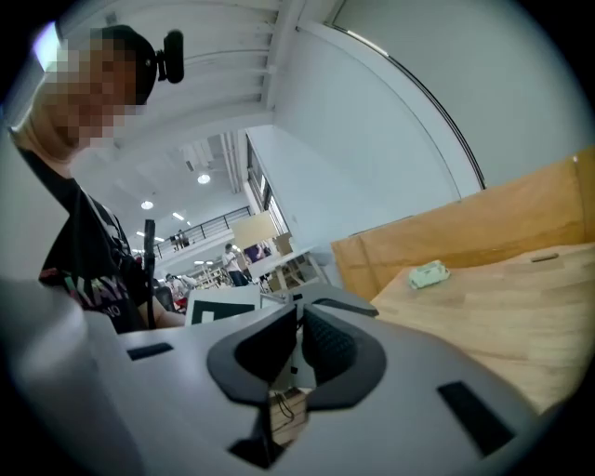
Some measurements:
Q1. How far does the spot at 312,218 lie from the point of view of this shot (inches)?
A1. ~64.1 in

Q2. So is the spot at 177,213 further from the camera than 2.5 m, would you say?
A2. Yes

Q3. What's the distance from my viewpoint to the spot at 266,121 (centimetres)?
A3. ~145.8 cm

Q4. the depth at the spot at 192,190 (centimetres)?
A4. ~453.1 cm

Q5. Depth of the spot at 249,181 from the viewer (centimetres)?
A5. ~568.3 cm

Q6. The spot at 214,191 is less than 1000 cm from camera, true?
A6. Yes

